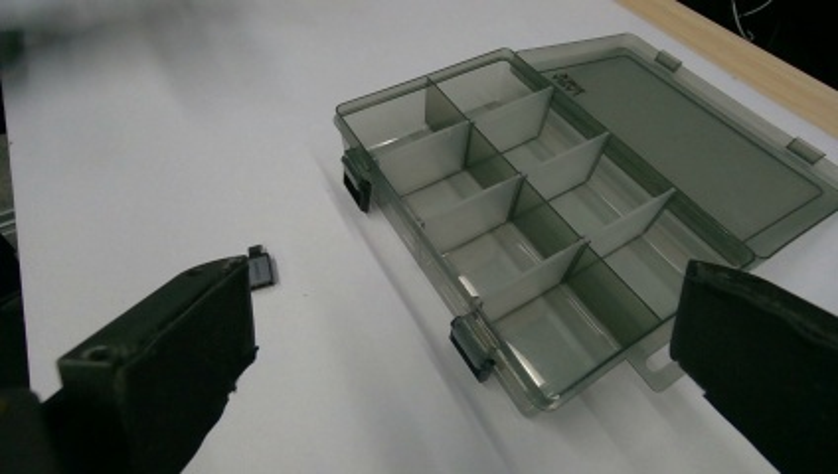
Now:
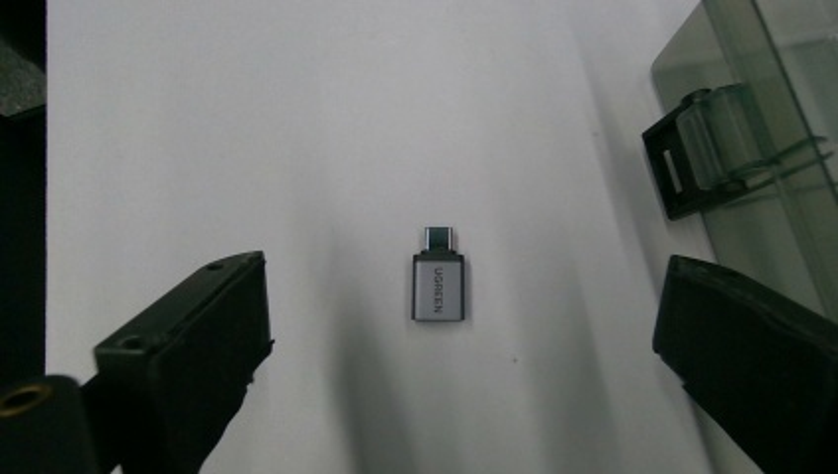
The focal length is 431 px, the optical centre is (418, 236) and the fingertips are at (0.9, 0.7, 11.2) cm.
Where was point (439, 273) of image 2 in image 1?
[256, 263]
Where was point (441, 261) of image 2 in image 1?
[257, 257]
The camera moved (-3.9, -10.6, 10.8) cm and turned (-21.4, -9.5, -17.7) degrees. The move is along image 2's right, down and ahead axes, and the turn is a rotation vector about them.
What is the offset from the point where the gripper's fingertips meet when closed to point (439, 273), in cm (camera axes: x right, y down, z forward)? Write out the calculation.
In image 1: (256, 263)
Lens distortion: small
Corrected for the turn = (256, 263) rotated by (21.4, 9.5, 17.7) degrees = (350, 60)
Parallax in y = 60 - 273 = -213 px
Pixels from centre = 60 - 236 = -176 px
Depth = (focal length * move down - pixels from centre * move ahead) / parallax = (431 * (-10.6) - (-176) * 10.8) / (-213) = (-4568.6 - (-1900.8)) / (-213) = -2667.8 / (-213) = 12.5 cm
Right of the camera = (x - centre x) * depth / focal length = (439 - 418) * 12.5 / 431 = 0.6 cm
Down from the camera = (y - centre y) * depth / focal length = (273 - 236) * 12.5 / 431 = 1.1 cm
From the fingertips = (right, down, depth) - fingertips = (0.6, 1.1, 12.5) - (0.9, 0.7, 11.2) = (-0.3, 0.4, 1.3) cm
Between the fingers? maybe
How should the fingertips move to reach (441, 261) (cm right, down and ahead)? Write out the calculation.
In image 1: (257, 257)
Lens distortion: small
Corrected for the turn = (257, 257) rotated by (21.4, 9.5, 17.7) degrees = (352, 54)
Parallax in y = 54 - 261 = -207 px
Pixels from centre = 54 - 236 = -182 px
Depth = (focal length * move down - pixels from centre * move ahead) / parallax = (431 * (-10.6) - (-182) * 10.8) / (-207) = (-4568.6 - (-1965.6)) / (-207) = -2603 / (-207) = 12.6 cm
Right of the camera = (x - centre x) * depth / focal length = (441 - 418) * 12.6 / 431 = 0.7 cm
Down from the camera = (y - centre y) * depth / focal length = (261 - 236) * 12.6 / 431 = 0.7 cm
From the fingertips = (right, down, depth) - fingertips = (0.7, 0.7, 12.6) - (0.9, 0.7, 11.2) = (-0.2, 0.0, 1.4) cm
Between the fingers? maybe
